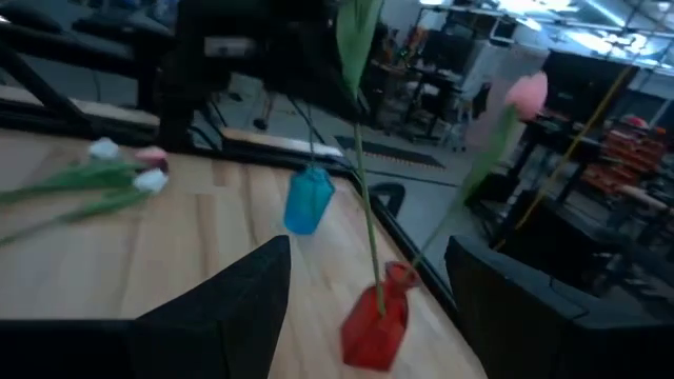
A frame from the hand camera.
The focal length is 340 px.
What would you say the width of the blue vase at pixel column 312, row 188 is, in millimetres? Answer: 59 millimetres.
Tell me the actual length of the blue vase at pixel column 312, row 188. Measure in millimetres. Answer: 102 millimetres.
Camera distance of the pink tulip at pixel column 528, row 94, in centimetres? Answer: 31.2 centimetres.
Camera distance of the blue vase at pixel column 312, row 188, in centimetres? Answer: 50.2 centimetres.
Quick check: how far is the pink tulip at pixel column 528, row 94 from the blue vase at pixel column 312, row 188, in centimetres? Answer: 29.8 centimetres.
